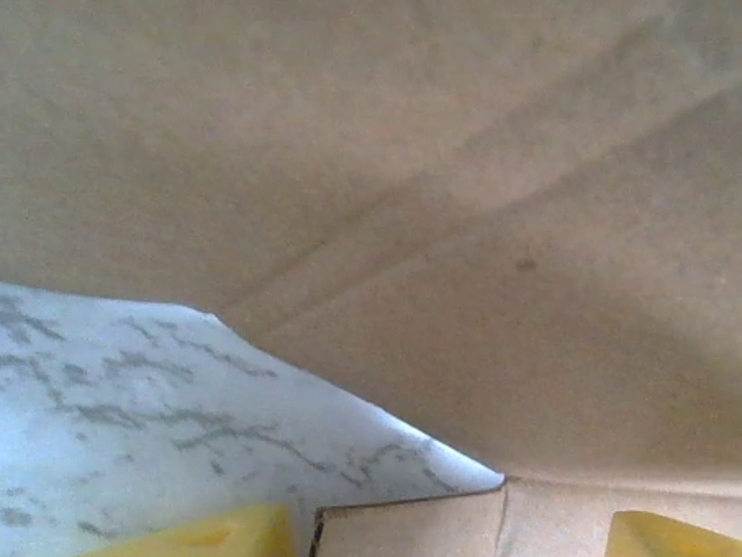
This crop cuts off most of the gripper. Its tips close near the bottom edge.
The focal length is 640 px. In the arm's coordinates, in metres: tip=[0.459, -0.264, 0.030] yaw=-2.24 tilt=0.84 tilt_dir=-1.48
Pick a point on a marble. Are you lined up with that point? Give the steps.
Marble: at (90, 425)
Spot straight below the gripper: (392, 518)
Gap right in the image ≈ -0.045 m
Gap up in the image ≈ 0.019 m
Image right, in the arm's axes = (cos(yaw), sin(yaw)) = (cos(-2.24), sin(-2.24)) = (-0.620, -0.784)
Image up, in the arm's axes = (-sin(yaw), cos(yaw)) = (0.784, -0.620)
Move = gap right × image right + gap up × image up = -0.045 × (-0.620, -0.784) + 0.019 × (0.784, -0.620) = (0.043, 0.024) m
New position = tip + move = (0.459, -0.264) + (0.043, 0.024) = (0.502, -0.240) m
Distance to move = √(0.043² + 0.024²) = 0.049 m
Lined up (within 0.02 m)? 0.049 ≥ 0.02, so no
